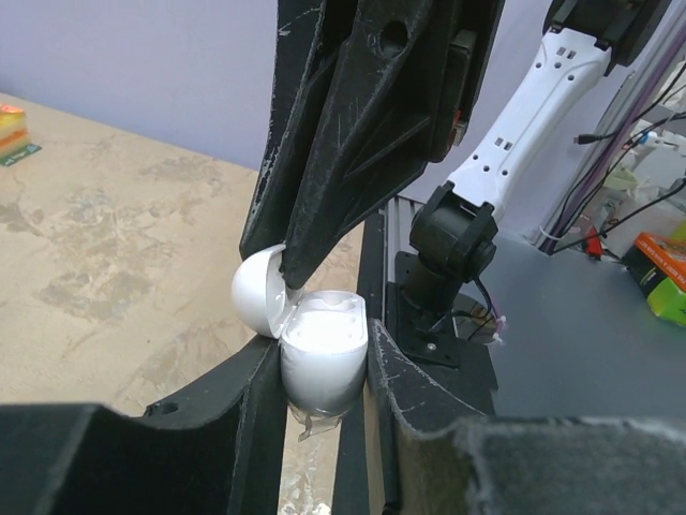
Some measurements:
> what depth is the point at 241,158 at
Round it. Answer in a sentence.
Seen from the camera, the point at 241,158 lies at a depth of 29 inches.
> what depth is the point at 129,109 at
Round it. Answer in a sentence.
Seen from the camera, the point at 129,109 lies at a depth of 28 inches.
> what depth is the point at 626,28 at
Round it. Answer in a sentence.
Seen from the camera, the point at 626,28 lies at a depth of 15 inches.
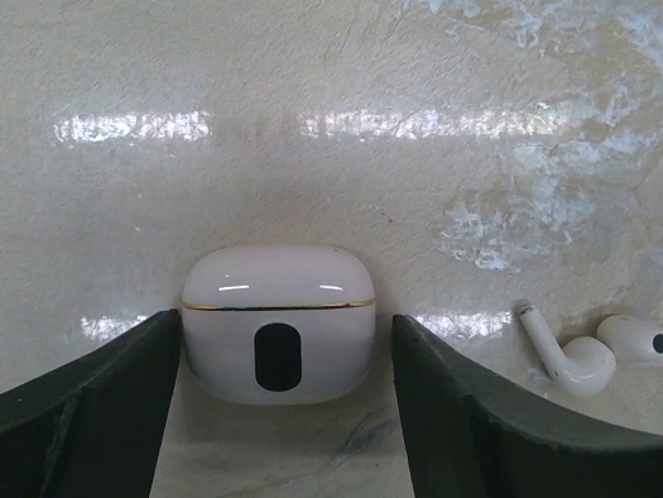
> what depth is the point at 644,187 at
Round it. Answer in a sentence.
Seen from the camera, the point at 644,187 lies at a depth of 6 inches.
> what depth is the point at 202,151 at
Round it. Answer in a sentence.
Seen from the camera, the point at 202,151 lies at a depth of 6 inches.
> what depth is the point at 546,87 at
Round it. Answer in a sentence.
Seen from the camera, the point at 546,87 lies at a depth of 6 inches.
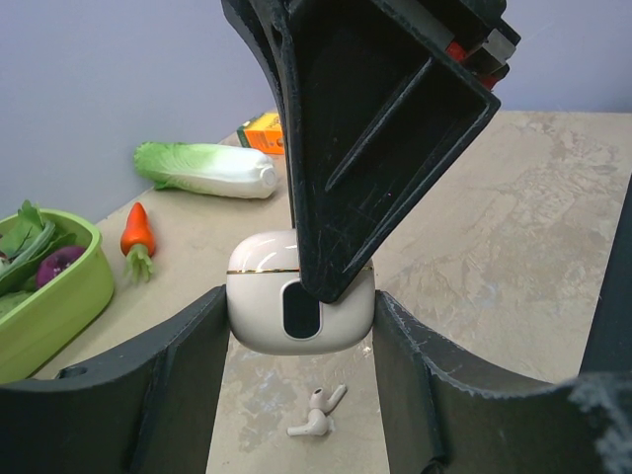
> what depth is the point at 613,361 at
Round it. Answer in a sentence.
Seen from the camera, the point at 613,361 lies at a depth of 11 inches.
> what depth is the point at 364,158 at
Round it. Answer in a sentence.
Seen from the camera, the point at 364,158 lies at a depth of 5 inches.
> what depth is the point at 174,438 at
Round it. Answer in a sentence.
Seen from the camera, the point at 174,438 lies at a depth of 3 inches.
